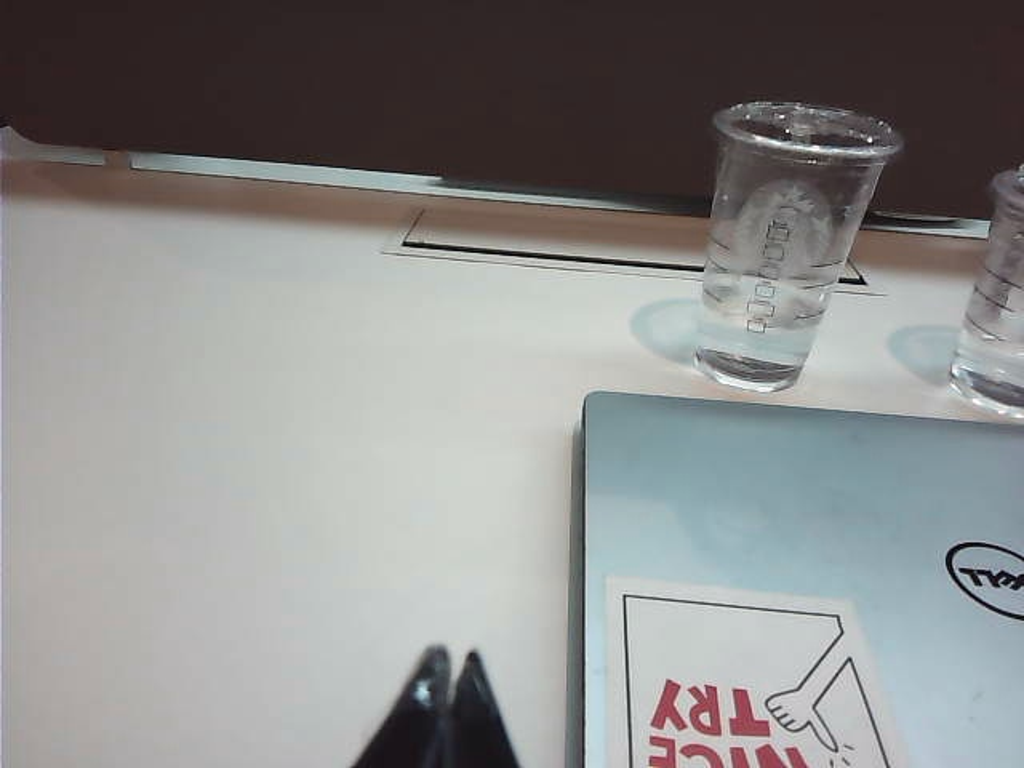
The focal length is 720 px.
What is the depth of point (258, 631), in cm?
27.1
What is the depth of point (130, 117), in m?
0.691
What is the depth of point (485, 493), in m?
0.344
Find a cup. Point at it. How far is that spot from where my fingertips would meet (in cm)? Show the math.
Where the fingertips would meet: at (454, 677), depth ≈ 9.5 cm
Cup: at (802, 167), depth ≈ 35.8 cm
Forward = object depth - fingertip depth = 35.8 - 9.5 = 26.3 cm
Right of the fingertips ≈ 14.5 cm
Down from the fingertips ≈ -14.5 cm
Total distance = √(forward² + right² + down²) = √(26.3² + 14.5² + (-14.5)²) = 33.3 cm
